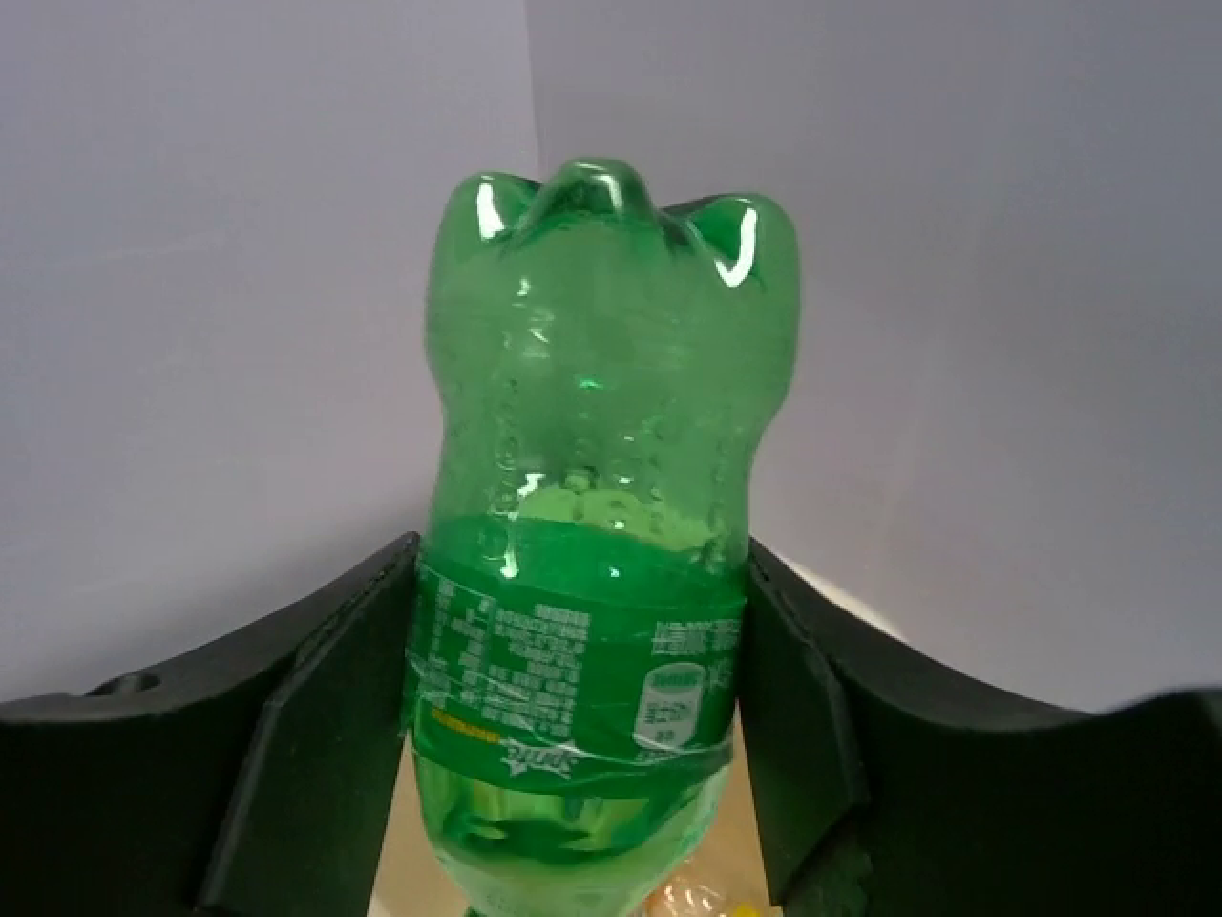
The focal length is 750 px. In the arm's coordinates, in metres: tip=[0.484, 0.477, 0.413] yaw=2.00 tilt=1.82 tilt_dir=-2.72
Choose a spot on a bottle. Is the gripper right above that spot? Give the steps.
Bottle: at (613, 335)
Going straight down, the gripper lands at: (579, 553)
Gap right in the picture ≈ 0.007 m
Gap up in the picture ≈ -0.003 m
Picture right, in the arm's axes = (cos(yaw), sin(yaw)) = (cos(2.00), sin(2.00)) = (-0.416, 0.909)
Picture up, in the arm's axes = (-sin(yaw), cos(yaw)) = (-0.909, -0.416)
Move = gap right × picture right + gap up × picture up = 0.007 × (-0.416, 0.909) + (-0.003) × (-0.909, -0.416) = (0.000, 0.008) m
Target = tip + move = (0.484, 0.477) + (0.000, 0.008) = (0.484, 0.485) m
Distance to move = √(0.000² + 0.008²) = 0.008 m
Lined up (within 0.02 m)? 0.008 < 0.02, so yes
